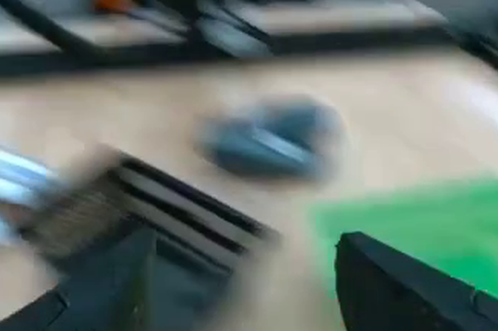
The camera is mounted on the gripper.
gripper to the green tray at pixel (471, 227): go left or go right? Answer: I'd say right.
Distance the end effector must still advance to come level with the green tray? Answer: 21.5 centimeters ahead.
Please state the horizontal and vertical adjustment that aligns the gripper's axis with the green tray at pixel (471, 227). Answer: The gripper should go 18.4 centimeters right and 10.9 centimeters down.
